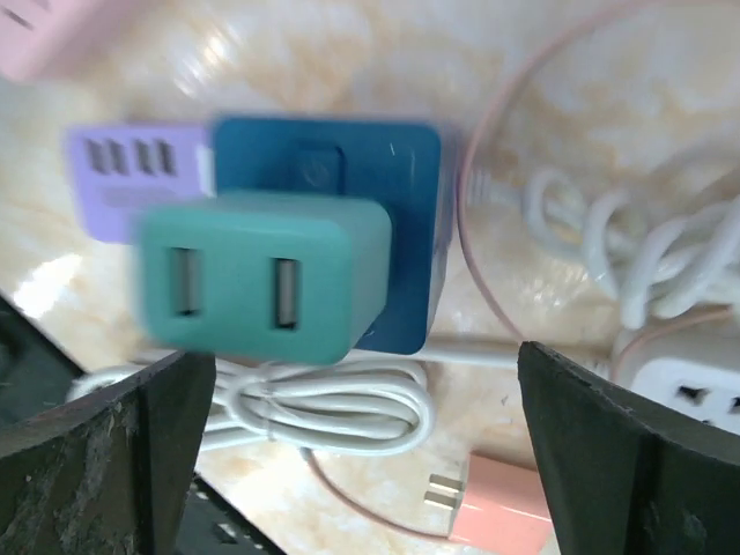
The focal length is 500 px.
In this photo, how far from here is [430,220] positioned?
117 millimetres

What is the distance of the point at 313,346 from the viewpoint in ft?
0.267

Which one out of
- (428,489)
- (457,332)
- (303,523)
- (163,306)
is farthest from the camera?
(303,523)

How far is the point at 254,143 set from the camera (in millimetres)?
122

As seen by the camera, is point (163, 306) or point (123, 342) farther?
point (123, 342)

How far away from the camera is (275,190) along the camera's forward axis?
4.86 inches

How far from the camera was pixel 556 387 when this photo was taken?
0.117 meters

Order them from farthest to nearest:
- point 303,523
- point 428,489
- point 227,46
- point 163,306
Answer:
point 303,523 > point 428,489 > point 227,46 > point 163,306

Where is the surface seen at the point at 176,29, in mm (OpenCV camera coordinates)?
(-79, -102, 206)

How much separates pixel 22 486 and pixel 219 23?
18.7 cm

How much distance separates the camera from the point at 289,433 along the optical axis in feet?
0.774

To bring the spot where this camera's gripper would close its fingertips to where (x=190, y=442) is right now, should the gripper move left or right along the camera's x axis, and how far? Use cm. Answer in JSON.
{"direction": "left", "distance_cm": 4.5}

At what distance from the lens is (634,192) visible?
0.621ft

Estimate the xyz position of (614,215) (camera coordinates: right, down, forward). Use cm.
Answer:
(8.7, -2.2, 17.6)

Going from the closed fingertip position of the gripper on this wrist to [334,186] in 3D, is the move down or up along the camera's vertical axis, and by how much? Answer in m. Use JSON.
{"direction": "up", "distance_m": 0.043}

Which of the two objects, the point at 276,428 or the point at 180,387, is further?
the point at 276,428

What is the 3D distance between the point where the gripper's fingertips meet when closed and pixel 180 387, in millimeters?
53

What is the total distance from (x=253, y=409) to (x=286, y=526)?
109 mm

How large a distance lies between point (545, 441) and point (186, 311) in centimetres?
9.2

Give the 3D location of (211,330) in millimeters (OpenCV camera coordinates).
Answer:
(-26, 9, 84)

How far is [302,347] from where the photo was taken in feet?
0.268

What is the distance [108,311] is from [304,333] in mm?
229

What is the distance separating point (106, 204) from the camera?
0.207 metres

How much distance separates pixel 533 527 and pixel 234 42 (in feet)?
0.810

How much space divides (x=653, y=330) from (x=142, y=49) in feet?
0.786

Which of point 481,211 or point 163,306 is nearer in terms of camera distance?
point 163,306

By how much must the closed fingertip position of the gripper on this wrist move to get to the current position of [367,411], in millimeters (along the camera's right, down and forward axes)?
(0, 40, 81)
